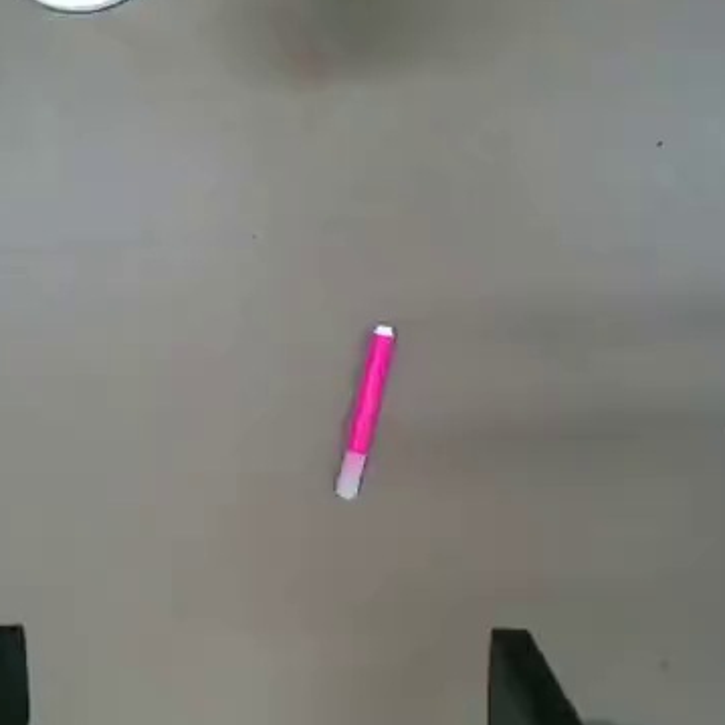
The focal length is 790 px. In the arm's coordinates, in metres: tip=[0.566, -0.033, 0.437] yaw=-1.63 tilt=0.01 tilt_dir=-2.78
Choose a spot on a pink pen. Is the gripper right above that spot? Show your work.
Pink pen: pixel (384, 336)
Where the gripper would land: (300, 373)
Gap right in the image: about 0.062 m
Gap up in the image: about 0.028 m
Image right, in the arm's axes = (cos(yaw), sin(yaw)) = (cos(-1.63), sin(-1.63)) = (-0.059, -0.998)
Image up, in the arm's axes = (-sin(yaw), cos(yaw)) = (0.998, -0.059)
Move = gap right * image right + gap up * image up = 0.062 * (-0.059, -0.998) + 0.028 * (0.998, -0.059) = (0.024, -0.064) m
New position = tip + move = (0.566, -0.033) + (0.024, -0.064) = (0.590, -0.097) m
Distance to move = sqrt(0.024^2 + (-0.064)^2) = 0.068 m
Lined up (within 0.02 m)? 0.068 >= 0.02, so no
